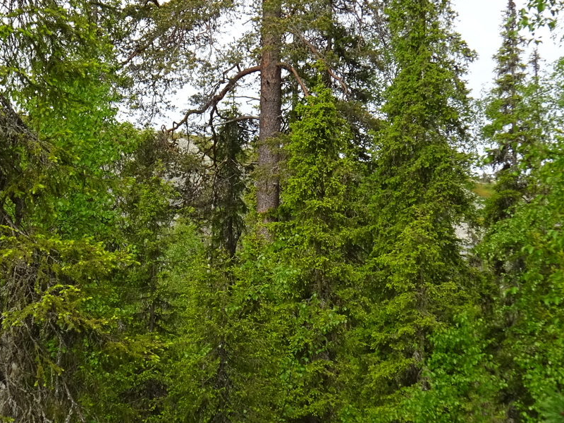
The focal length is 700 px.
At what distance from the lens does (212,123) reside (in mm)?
17005

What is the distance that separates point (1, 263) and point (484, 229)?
18.3 meters

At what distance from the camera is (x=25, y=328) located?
291 inches

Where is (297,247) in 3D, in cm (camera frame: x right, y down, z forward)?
(30, 73, 1485)

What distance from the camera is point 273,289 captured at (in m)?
13.6

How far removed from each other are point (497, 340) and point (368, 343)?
4.09 m

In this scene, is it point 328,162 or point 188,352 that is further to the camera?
point 328,162

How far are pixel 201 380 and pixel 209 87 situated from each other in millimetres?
7488

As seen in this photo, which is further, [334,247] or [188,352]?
[334,247]

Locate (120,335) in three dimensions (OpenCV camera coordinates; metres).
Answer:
(-1.86, 1.42, 8.00)

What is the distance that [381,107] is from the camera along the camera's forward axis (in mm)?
16699

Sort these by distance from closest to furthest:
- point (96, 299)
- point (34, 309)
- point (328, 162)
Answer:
point (34, 309) → point (96, 299) → point (328, 162)

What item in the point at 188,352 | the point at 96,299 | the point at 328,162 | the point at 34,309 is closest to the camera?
the point at 34,309

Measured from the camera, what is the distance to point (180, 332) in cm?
1342

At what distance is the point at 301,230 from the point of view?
1487 cm

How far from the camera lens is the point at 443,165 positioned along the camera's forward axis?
15416mm

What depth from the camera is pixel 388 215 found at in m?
16.2

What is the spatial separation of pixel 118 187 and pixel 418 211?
25.8ft

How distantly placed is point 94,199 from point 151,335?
563 cm

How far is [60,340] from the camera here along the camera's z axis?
764 cm

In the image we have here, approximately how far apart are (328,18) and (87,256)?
867 centimetres

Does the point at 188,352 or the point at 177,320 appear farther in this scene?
the point at 177,320

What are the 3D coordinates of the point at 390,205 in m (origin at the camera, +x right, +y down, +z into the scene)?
(2.44, -0.16, 16.12)
